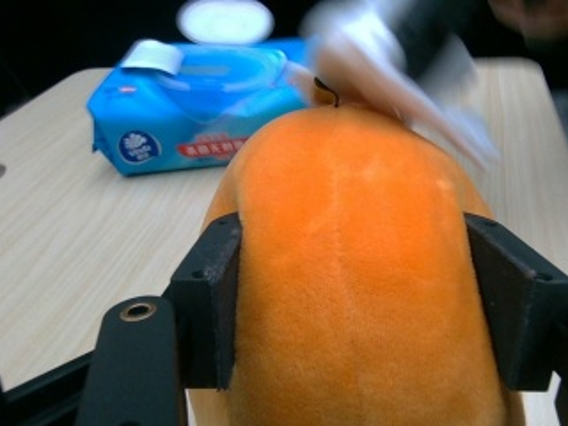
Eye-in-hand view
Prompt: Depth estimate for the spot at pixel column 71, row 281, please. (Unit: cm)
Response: approx. 26.9 centimeters

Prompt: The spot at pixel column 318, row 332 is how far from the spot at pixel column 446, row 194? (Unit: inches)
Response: approx. 1.8 inches

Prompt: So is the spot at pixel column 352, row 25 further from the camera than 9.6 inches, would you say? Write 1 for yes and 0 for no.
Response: 0

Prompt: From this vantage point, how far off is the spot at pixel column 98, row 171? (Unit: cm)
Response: approx. 36.5 centimeters

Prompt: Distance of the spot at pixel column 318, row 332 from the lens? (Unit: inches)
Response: approx. 2.8 inches

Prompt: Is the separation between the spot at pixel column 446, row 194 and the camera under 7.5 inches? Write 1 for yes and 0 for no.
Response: 1

